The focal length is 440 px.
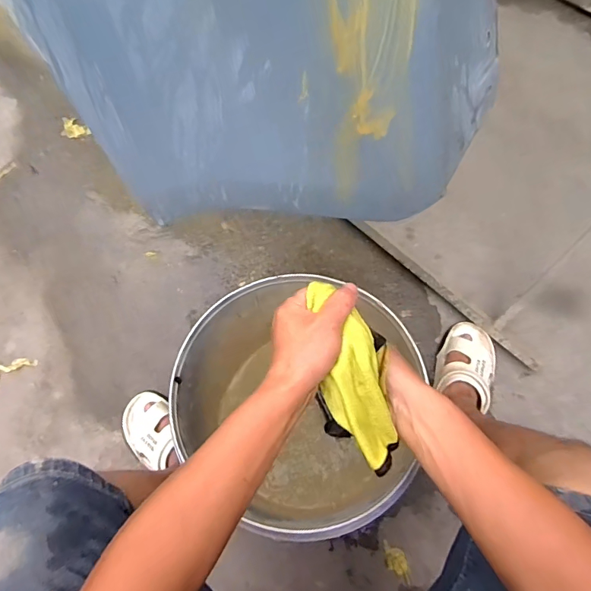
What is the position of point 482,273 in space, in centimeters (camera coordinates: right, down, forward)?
(40.4, -4.8, 93.9)

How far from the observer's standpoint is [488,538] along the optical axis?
1.130 ft

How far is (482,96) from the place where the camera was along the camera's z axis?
1.348ft

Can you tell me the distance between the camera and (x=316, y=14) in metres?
0.292

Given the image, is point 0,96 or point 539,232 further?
point 0,96

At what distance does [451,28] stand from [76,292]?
88.4 cm

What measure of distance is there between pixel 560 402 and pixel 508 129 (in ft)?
2.281

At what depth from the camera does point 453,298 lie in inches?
35.03

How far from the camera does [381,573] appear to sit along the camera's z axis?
2.393 ft

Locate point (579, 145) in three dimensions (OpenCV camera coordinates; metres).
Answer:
(0.682, -0.361, 1.046)

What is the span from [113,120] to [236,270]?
0.505m

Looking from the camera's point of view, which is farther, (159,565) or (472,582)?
(472,582)

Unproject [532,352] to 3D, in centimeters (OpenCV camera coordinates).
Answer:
(46.5, 11.3, 85.5)

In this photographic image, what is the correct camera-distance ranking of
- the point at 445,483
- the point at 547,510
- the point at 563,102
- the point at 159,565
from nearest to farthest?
the point at 159,565, the point at 547,510, the point at 445,483, the point at 563,102

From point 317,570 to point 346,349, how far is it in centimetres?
54.7

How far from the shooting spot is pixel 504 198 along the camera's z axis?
103.5 centimetres

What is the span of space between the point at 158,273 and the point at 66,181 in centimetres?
35.9

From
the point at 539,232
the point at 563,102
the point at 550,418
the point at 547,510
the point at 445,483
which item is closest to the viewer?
the point at 547,510

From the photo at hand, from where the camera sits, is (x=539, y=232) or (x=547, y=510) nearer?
(x=547, y=510)

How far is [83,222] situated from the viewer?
3.364ft

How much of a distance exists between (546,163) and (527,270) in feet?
1.062

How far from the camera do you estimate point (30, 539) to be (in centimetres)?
35.1

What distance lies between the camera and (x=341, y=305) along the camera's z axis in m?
0.392
